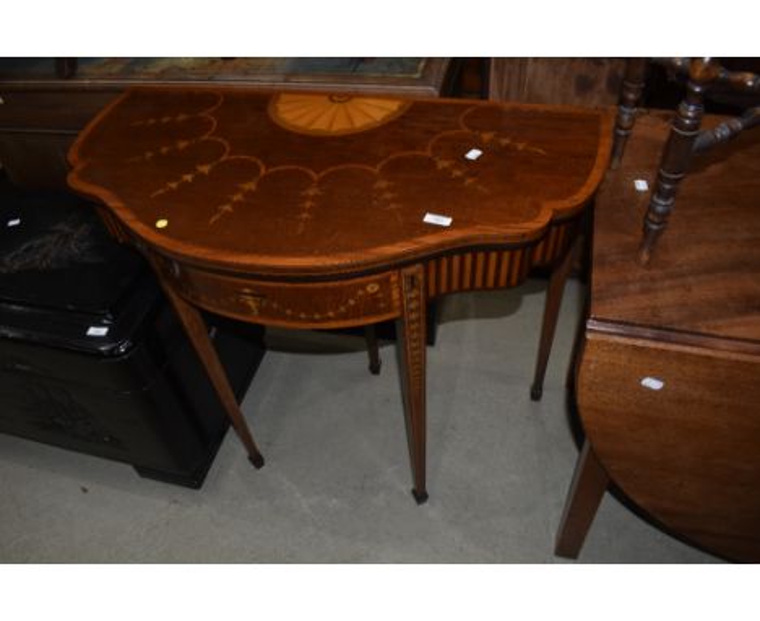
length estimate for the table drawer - 0.40 metres
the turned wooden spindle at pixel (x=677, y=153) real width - 0.04 metres
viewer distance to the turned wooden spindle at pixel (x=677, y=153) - 1.16 metres
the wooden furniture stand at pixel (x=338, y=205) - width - 0.90 metres
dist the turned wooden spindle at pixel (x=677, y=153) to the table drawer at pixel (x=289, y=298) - 0.65 metres
